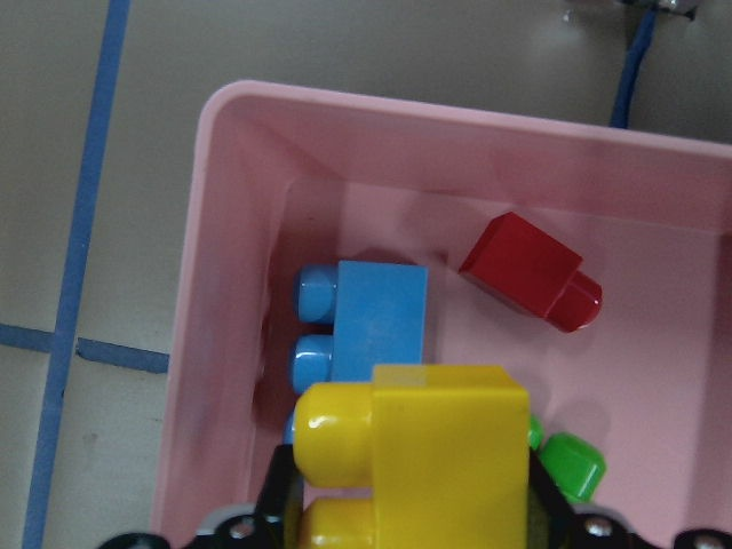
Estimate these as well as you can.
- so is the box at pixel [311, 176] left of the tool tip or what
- yes
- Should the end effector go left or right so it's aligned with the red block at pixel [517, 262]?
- right
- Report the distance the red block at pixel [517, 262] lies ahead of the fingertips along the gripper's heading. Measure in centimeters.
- 7.5 cm
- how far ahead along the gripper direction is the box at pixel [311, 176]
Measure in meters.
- 0.107 m
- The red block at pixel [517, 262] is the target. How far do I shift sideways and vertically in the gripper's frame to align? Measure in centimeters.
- 5.1 cm to the right / 5.5 cm up
